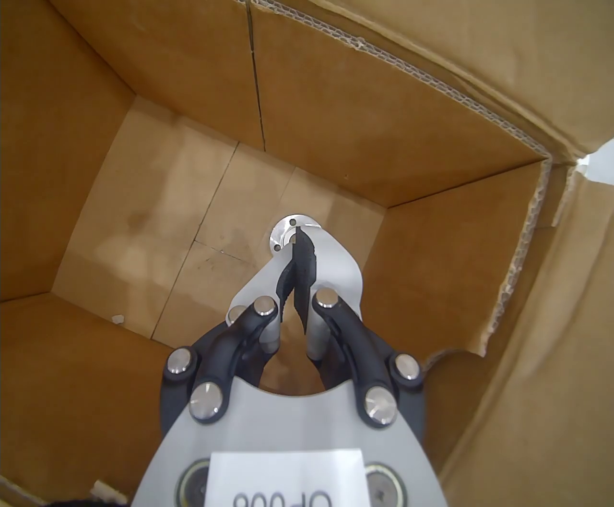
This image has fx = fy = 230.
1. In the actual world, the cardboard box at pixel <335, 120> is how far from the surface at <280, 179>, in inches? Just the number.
4.5
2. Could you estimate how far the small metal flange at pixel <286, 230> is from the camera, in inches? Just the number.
9.2
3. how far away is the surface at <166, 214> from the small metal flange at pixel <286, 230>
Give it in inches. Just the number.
4.8
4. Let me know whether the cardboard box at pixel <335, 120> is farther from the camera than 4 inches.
yes
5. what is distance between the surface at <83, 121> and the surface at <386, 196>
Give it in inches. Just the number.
10.9
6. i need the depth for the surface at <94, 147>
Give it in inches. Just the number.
8.3
